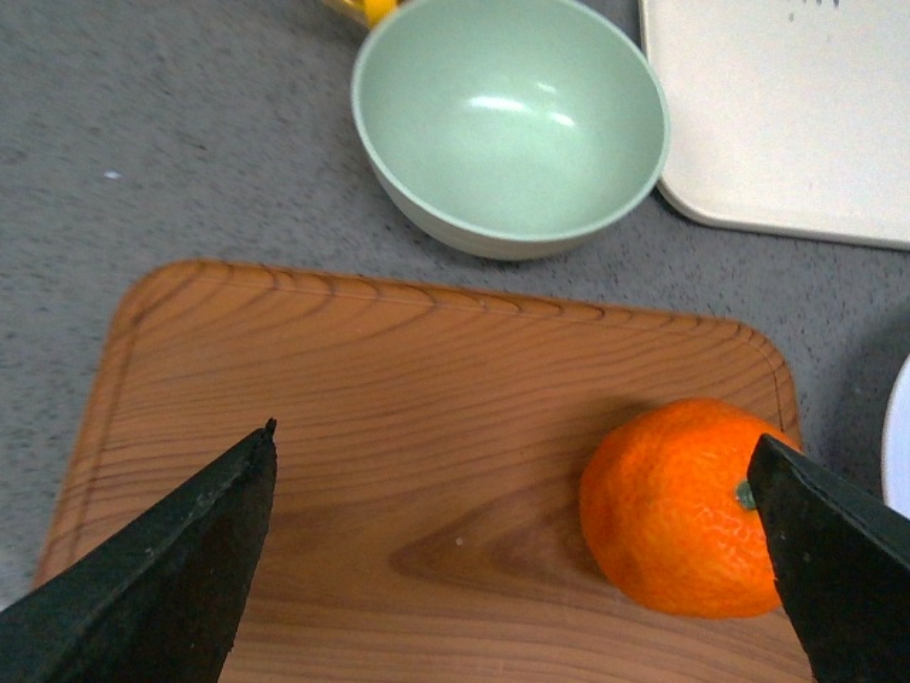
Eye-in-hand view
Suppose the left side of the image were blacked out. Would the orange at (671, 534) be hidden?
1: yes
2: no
2

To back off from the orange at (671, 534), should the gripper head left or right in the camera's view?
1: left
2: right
1

